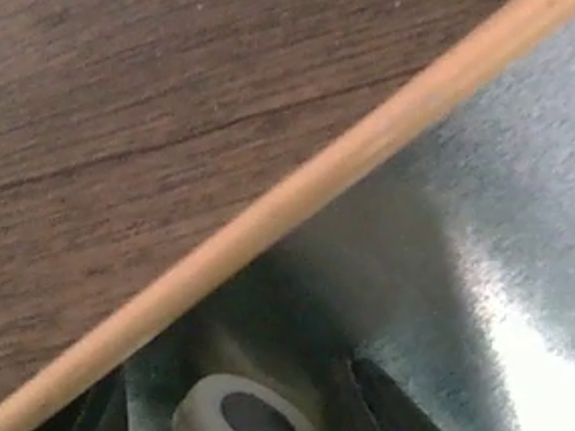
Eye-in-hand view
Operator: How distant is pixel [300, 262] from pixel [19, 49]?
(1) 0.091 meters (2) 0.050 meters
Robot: (2) 0.050 meters
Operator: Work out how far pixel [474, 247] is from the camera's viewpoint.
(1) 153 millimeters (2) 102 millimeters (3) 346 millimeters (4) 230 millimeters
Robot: (2) 102 millimeters
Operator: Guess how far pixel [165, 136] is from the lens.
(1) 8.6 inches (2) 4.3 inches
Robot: (2) 4.3 inches
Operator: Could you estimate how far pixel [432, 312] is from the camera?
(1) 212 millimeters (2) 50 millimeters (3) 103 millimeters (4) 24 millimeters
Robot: (3) 103 millimeters
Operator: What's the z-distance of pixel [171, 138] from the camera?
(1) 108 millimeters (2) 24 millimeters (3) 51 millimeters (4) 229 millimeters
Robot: (1) 108 millimeters
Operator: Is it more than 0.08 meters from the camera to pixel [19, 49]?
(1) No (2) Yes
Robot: (2) Yes
